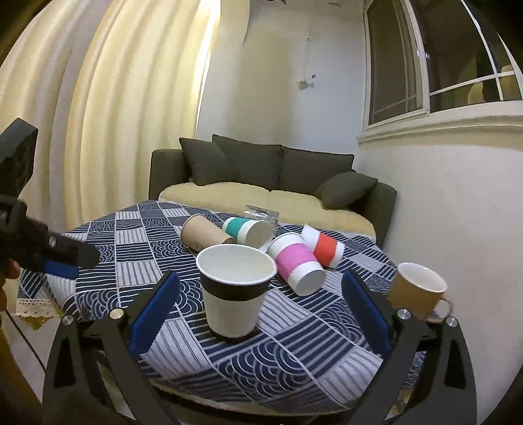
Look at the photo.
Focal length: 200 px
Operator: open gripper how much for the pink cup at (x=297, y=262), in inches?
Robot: It's about 2.5 inches across.
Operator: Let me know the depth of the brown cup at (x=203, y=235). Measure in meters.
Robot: Estimated at 0.345 meters.
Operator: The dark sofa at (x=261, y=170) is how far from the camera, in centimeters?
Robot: It's about 140.1 centimeters away.
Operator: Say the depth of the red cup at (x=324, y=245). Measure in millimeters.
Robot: That's 367 millimeters.
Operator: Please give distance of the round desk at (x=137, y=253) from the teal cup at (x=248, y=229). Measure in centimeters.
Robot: Approximately 21.8 centimeters.
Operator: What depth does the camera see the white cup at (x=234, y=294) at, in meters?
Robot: 0.161 meters or so.
